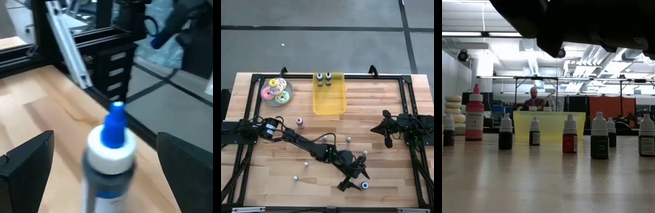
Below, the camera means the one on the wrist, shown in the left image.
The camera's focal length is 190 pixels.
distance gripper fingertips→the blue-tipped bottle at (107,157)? 1.0 cm
